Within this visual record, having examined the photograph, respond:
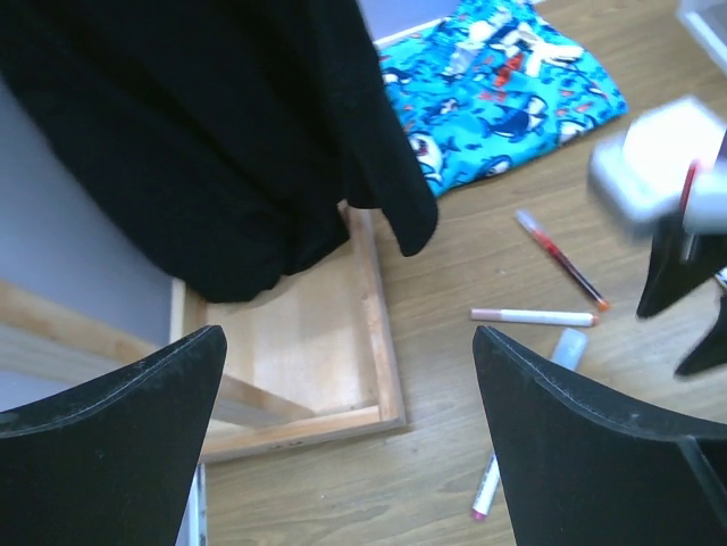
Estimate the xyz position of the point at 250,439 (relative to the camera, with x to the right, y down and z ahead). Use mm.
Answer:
(-111, 153, 422)

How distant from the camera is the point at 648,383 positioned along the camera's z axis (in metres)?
0.410

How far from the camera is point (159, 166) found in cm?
40.6

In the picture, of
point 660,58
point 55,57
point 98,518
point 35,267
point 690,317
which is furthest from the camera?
point 660,58

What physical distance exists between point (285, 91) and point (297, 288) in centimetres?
25.2

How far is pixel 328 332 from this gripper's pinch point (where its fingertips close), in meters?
0.356

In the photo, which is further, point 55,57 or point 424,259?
point 424,259

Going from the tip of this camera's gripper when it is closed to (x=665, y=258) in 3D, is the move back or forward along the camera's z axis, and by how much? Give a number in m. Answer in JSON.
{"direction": "forward", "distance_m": 0.098}

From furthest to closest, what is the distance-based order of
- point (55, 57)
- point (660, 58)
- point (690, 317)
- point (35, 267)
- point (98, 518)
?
1. point (660, 58)
2. point (690, 317)
3. point (35, 267)
4. point (55, 57)
5. point (98, 518)

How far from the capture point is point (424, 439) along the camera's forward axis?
435 mm

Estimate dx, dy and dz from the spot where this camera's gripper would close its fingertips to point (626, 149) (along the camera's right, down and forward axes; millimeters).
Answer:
(113, -71, 31)

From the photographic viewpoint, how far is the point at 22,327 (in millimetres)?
175

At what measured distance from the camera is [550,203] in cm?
51.0

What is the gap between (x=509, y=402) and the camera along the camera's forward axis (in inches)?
4.44

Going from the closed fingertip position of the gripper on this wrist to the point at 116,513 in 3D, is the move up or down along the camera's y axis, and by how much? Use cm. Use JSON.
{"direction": "down", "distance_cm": 2.7}

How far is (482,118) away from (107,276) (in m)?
0.454

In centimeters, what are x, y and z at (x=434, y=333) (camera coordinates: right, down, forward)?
(7.3, 5.9, 47.7)

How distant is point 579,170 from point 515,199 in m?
0.083

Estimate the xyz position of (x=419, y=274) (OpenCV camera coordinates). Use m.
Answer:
(0.061, -0.004, 0.510)

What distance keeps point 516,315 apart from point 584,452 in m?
0.401

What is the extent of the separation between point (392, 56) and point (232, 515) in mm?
633

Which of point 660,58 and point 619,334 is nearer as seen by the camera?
point 619,334

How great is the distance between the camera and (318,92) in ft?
1.102

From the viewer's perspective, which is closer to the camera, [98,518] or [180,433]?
[98,518]

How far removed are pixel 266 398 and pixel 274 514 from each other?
0.498 ft

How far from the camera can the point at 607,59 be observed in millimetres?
577

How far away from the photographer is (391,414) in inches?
15.77
